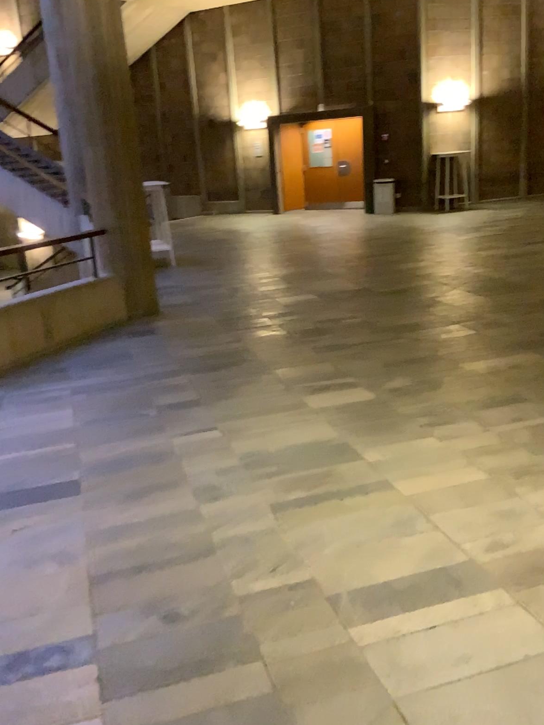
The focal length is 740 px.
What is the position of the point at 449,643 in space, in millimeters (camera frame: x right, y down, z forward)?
(568, 898, 2382)

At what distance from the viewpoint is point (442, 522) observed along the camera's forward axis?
3133 mm

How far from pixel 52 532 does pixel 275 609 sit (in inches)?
46.8

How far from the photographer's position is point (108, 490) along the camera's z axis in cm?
367

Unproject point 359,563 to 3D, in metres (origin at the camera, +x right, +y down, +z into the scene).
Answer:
(0.34, 0.78, 2.88)

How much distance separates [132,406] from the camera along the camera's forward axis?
484 cm

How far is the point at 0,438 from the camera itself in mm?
4481

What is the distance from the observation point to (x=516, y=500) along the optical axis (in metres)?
3.25

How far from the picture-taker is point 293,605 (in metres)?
2.65

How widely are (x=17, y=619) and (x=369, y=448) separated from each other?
1.94m

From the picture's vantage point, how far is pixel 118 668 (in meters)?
2.40

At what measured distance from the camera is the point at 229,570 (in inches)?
114

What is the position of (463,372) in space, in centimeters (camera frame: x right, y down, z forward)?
(129, 6, 495)

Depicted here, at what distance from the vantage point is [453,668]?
2.27m

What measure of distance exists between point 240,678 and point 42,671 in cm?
65

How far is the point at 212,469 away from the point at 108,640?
4.43ft
